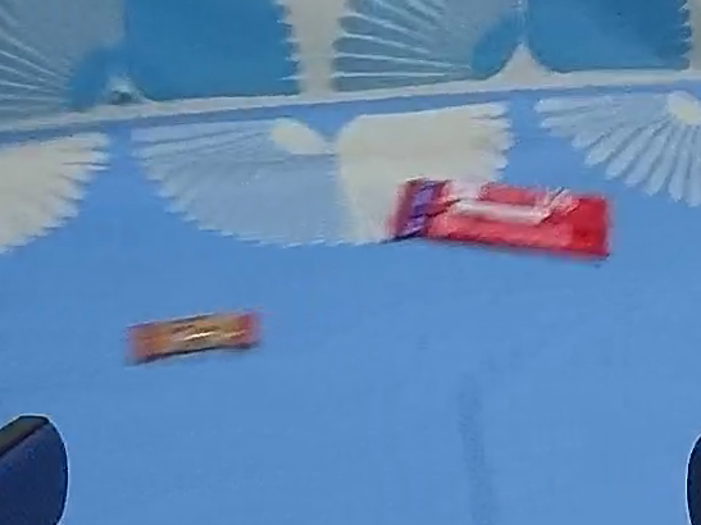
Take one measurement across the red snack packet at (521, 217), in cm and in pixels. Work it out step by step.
Physical span: about 13.9 cm
Endpoints: (396, 206), (608, 226)
Apparent span = sqrt((608 - 396)^2 + (226 - 206)^2) = 213 px
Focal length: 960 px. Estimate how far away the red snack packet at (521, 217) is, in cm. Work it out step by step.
Distance = focal length * physical span / apparent span = 960 * 13.9 / 213 = 62.6 cm
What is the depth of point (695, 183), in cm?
64.8
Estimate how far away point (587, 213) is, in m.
0.621
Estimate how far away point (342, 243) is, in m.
0.614
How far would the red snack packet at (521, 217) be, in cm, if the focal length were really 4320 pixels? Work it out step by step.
Distance = focal length * physical span / apparent span = 4320 * 13.9 / 213 = 281.9 cm
